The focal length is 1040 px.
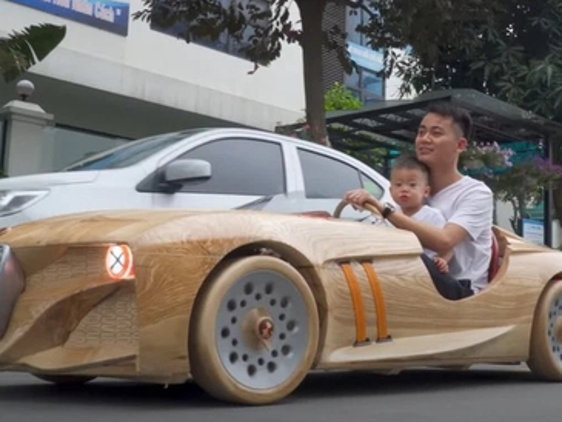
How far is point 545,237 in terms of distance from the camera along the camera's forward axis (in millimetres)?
16535

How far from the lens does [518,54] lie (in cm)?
1649

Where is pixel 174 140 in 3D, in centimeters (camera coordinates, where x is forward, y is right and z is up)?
(669, -67, 45)

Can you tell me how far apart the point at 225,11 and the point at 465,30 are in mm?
3876

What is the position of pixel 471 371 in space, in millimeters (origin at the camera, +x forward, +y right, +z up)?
(6122, 1127, -951)

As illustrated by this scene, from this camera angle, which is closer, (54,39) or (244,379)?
(244,379)

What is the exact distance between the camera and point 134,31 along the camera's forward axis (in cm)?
1952

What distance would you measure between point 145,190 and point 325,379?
167cm

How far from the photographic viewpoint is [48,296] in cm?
378

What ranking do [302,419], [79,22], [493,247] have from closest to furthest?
[302,419] → [493,247] → [79,22]

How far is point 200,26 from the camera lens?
12.7m

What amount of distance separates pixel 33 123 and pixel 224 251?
919 centimetres

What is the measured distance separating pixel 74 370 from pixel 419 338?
1.51 meters

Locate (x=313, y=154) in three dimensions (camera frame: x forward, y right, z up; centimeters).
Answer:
(740, 23, 40)

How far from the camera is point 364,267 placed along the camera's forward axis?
14.0ft

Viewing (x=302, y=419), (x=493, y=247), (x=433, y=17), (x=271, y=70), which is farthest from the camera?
(x=271, y=70)

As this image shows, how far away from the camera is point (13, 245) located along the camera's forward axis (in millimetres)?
3900

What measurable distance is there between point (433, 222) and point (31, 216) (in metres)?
2.30

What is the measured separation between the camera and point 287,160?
7119 mm

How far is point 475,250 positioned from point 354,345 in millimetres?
1060

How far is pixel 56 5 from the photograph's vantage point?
17959 mm

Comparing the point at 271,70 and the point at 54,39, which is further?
the point at 271,70

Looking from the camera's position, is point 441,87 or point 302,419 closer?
point 302,419
